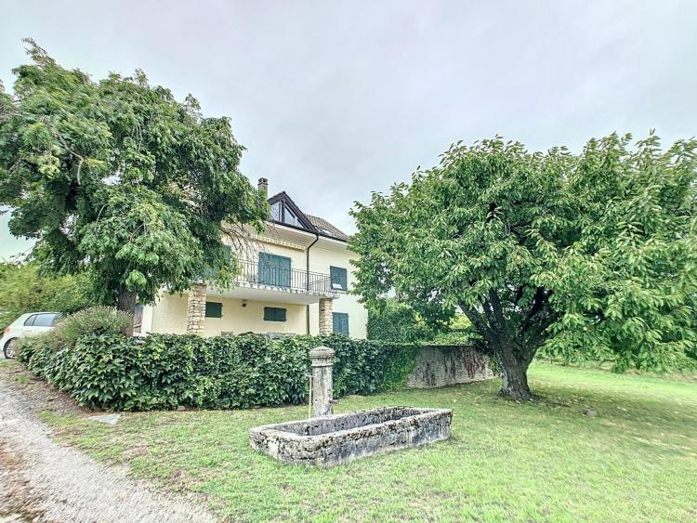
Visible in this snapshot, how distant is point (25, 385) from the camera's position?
25.6 ft

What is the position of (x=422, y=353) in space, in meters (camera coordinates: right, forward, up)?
(2.53, 12.60, -3.16)

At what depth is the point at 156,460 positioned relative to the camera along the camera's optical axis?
4438 millimetres

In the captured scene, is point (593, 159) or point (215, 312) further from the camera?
point (215, 312)

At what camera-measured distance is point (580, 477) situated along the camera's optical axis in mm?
4664

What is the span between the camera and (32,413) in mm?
6270

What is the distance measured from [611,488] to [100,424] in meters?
7.20

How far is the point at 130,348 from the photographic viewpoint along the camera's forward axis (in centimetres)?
680

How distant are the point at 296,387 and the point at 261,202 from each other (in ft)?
17.1

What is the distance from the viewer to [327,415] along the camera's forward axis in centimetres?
595

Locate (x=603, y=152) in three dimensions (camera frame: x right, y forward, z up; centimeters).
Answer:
(530, 763, 226)

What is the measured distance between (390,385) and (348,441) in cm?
718

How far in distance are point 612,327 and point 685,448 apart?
8.71 ft

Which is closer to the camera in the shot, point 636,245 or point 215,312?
point 636,245

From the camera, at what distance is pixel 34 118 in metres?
6.27

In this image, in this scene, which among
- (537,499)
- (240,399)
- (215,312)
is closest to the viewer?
(537,499)

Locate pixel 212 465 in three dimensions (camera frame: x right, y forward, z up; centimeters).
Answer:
(-159, 430, -239)

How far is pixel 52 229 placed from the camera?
7.81 meters

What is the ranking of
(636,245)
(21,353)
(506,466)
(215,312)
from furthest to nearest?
(215,312), (21,353), (636,245), (506,466)

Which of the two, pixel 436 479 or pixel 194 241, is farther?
pixel 194 241

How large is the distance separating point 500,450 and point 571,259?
3.50 metres

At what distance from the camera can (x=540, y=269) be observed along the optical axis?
23.6 ft

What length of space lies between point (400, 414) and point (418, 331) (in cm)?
578
